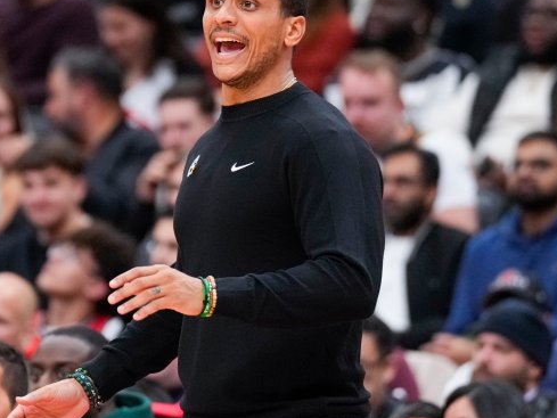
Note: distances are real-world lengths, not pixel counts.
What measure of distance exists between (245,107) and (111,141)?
11.4 metres

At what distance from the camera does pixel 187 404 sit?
316 inches

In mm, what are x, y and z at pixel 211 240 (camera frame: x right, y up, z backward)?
(-144, -68, -7858)

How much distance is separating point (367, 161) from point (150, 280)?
81cm

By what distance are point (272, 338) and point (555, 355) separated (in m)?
7.58

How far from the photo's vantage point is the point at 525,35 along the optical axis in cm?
1931

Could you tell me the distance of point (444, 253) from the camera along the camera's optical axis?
17.0 m

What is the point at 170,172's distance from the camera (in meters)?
18.1

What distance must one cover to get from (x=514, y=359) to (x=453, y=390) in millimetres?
1995

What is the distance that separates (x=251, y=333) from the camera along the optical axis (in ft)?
25.6

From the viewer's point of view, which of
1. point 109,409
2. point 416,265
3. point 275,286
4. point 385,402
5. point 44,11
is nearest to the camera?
point 275,286

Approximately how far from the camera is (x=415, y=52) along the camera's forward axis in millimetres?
20344

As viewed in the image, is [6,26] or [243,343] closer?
[243,343]

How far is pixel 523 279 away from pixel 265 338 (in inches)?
311

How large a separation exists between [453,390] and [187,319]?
453 centimetres

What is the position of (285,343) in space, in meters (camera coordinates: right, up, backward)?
(0.01, -0.28, -7.74)

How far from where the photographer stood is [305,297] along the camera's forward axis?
7284mm

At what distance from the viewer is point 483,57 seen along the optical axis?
860 inches

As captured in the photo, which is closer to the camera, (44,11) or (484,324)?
(484,324)

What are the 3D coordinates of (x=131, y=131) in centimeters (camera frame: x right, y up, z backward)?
(-78, 41, -1938)

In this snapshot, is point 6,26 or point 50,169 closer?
point 50,169

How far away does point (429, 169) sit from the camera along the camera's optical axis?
1708cm

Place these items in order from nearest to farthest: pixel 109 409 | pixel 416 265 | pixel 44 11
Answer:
pixel 109 409 < pixel 416 265 < pixel 44 11
